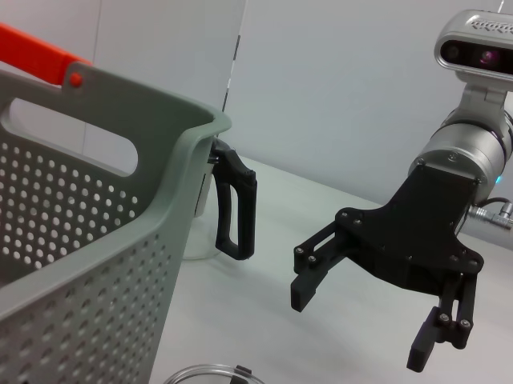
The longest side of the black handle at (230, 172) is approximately 4.2 in.
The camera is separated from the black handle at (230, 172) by 18.2 in.
